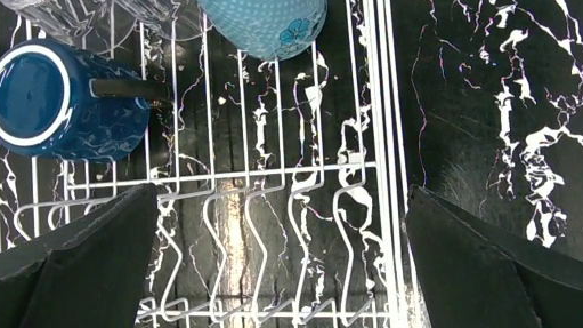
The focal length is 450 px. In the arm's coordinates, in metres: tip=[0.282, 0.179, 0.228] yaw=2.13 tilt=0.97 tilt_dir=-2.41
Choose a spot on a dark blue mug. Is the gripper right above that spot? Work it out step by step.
Dark blue mug: at (59, 101)
Going straight down, the gripper lands at: (349, 186)
Error right in the picture ≈ -0.180 m
Error up in the picture ≈ 0.059 m
Picture right, in the arm's axes = (cos(yaw), sin(yaw)) = (cos(2.13), sin(2.13)) = (-0.531, 0.848)
Picture up, in the arm's axes = (-sin(yaw), cos(yaw)) = (-0.848, -0.531)
Move = error right · picture right + error up · picture up = -0.180 · (-0.531, 0.848) + 0.059 · (-0.848, -0.531) = (0.046, -0.184) m
Target = tip + move = (0.282, 0.179) + (0.046, -0.184) = (0.328, -0.005) m
Distance to move = √(0.046² + (-0.184)²) = 0.190 m
Lined up (within 0.02 m)? 0.190 ≥ 0.02, so no
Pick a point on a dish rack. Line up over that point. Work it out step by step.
Dish rack: at (242, 321)
Going straight down, the gripper lands at: (349, 186)
Error right in the picture ≈ -0.093 m
Error up in the picture ≈ -0.113 m
Picture right, in the arm's axes = (cos(yaw), sin(yaw)) = (cos(2.13), sin(2.13)) = (-0.531, 0.848)
Picture up, in the arm's axes = (-sin(yaw), cos(yaw)) = (-0.848, -0.531)
Move = error right · picture right + error up · picture up = -0.093 · (-0.531, 0.848) + (-0.113) · (-0.848, -0.531) = (0.145, -0.019) m
Target = tip + move = (0.282, 0.179) + (0.145, -0.019) = (0.427, 0.160) m
Distance to move = √(0.145² + (-0.019)²) = 0.146 m
Lined up before moving (within 0.02 m)? 0.146 ≥ 0.02, so no
